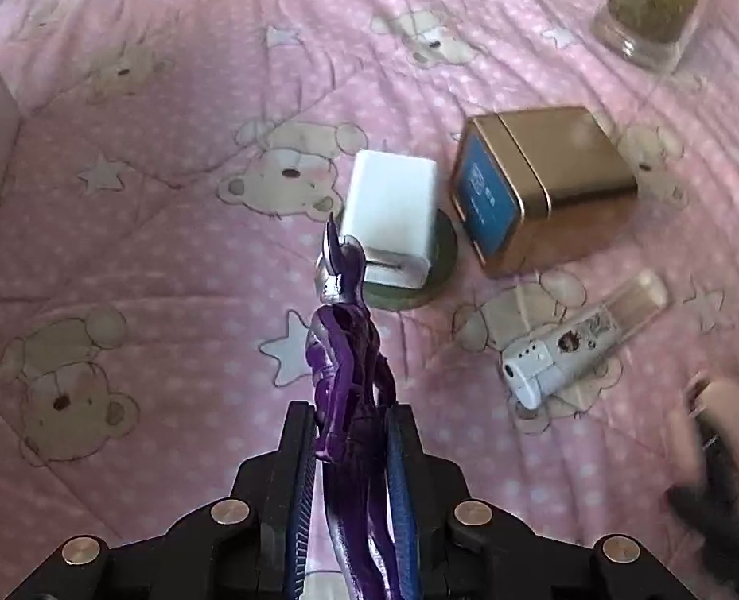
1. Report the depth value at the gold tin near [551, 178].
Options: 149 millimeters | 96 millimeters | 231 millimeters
149 millimeters
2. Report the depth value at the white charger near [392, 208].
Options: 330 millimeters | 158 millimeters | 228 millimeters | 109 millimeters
158 millimeters
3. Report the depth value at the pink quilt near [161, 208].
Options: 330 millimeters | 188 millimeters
188 millimeters
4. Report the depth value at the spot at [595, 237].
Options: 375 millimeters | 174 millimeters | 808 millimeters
174 millimeters
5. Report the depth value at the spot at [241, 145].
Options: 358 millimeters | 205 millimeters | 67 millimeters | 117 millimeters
205 millimeters
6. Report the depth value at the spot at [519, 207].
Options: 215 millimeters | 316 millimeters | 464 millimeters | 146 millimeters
146 millimeters
